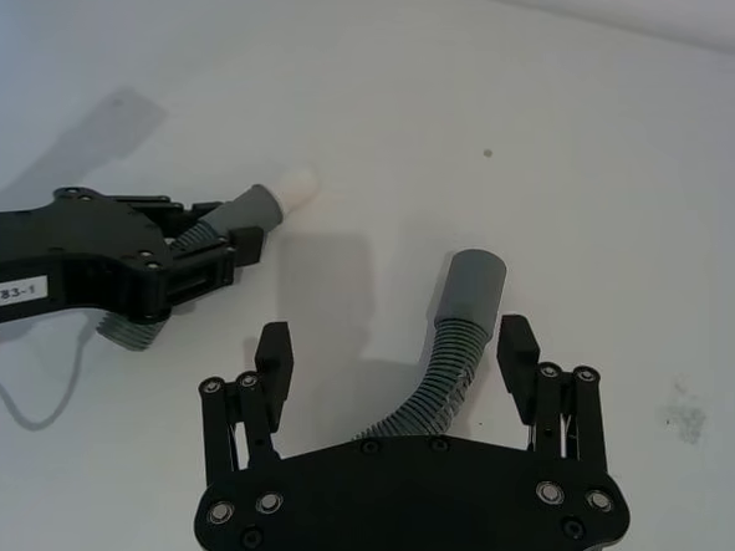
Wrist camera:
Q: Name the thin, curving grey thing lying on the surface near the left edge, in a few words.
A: A thin cable or cord
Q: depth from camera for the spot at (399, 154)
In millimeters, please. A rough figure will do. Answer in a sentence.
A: It's about 302mm away.
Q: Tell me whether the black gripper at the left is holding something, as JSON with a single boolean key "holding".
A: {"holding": true}
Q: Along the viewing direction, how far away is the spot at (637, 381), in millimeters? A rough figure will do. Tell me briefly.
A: About 229mm.
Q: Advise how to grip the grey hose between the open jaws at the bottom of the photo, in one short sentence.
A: Grip it gently around the smooth end so that the flexible ribbed part isn't crushed.
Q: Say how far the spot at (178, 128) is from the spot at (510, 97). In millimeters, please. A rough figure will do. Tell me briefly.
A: roughly 219mm
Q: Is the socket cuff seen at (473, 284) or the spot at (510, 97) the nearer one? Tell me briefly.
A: The socket cuff seen at (473, 284), it seems.
